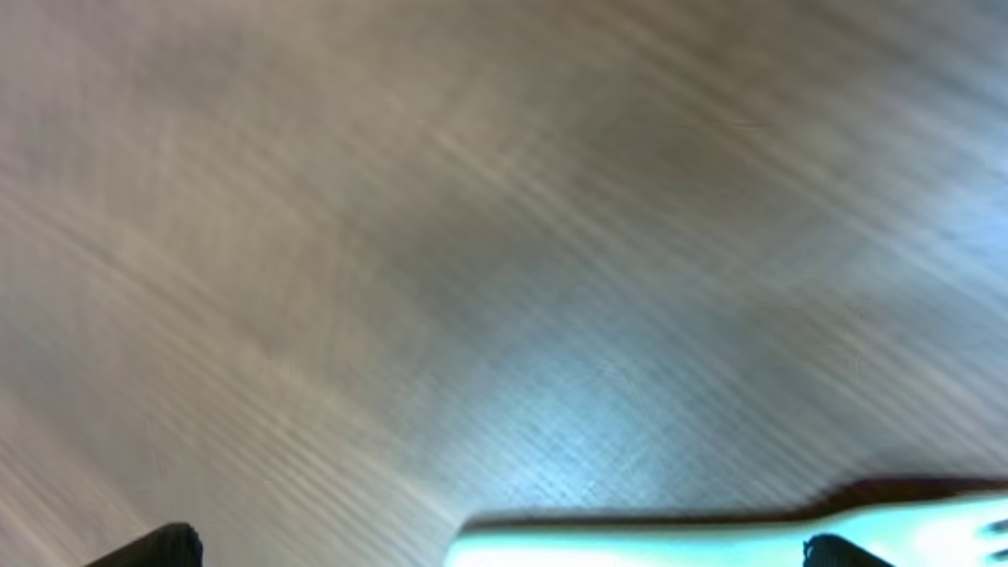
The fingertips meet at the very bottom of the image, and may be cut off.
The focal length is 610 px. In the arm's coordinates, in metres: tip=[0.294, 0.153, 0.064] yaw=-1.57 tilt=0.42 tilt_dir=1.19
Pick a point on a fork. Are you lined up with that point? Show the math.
Fork: at (945, 537)
Where the gripper would land: (611, 395)
Offset right in the picture ≈ 0.078 m
Offset up in the picture ≈ -0.021 m
Picture right, in the arm's axes = (cos(yaw), sin(yaw)) = (cos(-1.57), sin(-1.57)) = (0.001, -1.000)
Picture up, in the arm's axes = (-sin(yaw), cos(yaw)) = (1.000, 0.001)
Move = offset right × picture right + offset up × picture up = 0.078 × (0.001, -1.000) + (-0.021) × (1.000, 0.001) = (-0.021, -0.078) m
Target = tip + move = (0.294, 0.153) + (-0.021, -0.078) = (0.273, 0.075) m
Length of the move = √((-0.021)² + (-0.078)²) = 0.081 m
Lined up (within 0.02 m)? 0.081 ≥ 0.02, so no
